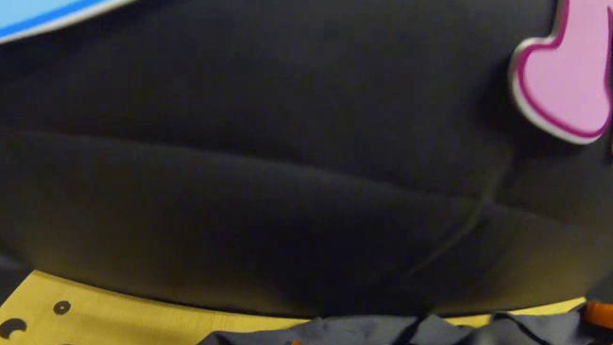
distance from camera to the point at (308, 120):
5.6 inches
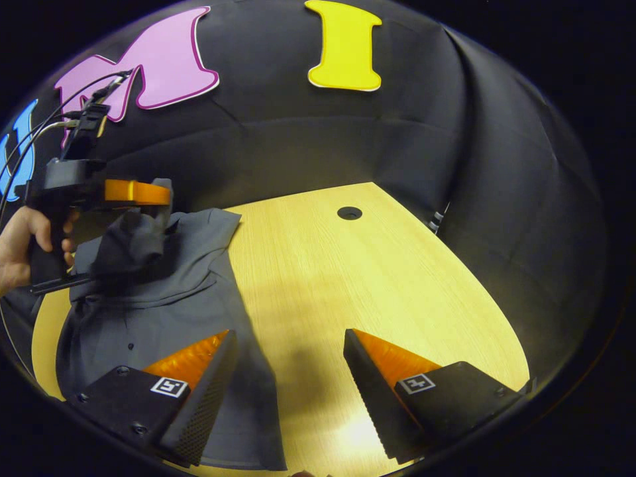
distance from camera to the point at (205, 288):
11.3 inches
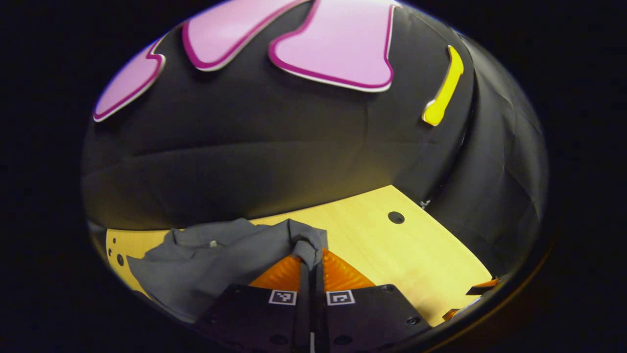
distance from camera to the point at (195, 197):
7.2 inches
